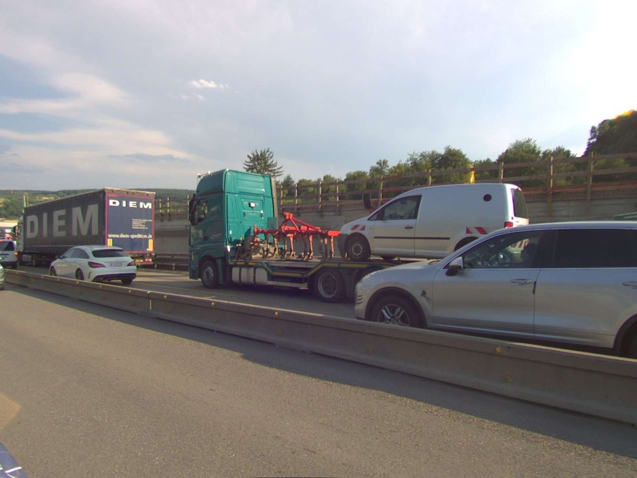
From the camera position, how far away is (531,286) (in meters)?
4.56

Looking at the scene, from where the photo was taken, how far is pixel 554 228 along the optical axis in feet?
15.4

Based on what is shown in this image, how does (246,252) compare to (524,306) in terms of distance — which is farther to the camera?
(246,252)

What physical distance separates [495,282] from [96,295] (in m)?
9.07

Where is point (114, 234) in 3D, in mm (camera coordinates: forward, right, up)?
(18456, -9771, 213)

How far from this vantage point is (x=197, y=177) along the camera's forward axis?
13250 millimetres

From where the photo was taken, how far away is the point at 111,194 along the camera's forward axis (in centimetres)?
1845

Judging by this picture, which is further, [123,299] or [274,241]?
[274,241]

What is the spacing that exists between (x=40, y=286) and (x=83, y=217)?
8.48 meters

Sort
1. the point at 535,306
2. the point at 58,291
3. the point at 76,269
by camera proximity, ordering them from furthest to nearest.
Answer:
1. the point at 76,269
2. the point at 58,291
3. the point at 535,306

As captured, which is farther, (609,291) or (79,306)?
(79,306)

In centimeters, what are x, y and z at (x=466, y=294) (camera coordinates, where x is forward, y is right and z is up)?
(496, 179, -66)

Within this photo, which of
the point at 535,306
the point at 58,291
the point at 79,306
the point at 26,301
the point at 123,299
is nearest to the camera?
the point at 535,306

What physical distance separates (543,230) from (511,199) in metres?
3.30

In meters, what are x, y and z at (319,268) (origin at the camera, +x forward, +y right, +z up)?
(9.89, 0.00, -0.72)

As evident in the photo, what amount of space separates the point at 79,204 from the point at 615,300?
73.9 ft

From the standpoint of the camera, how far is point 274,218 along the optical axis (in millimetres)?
12877

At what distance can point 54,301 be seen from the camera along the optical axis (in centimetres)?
1025

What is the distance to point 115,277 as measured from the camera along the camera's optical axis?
41.7 ft

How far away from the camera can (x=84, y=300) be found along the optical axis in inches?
389

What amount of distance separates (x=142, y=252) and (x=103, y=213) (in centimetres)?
255

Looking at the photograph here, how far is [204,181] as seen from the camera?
1308 cm

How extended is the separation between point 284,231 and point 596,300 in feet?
27.8
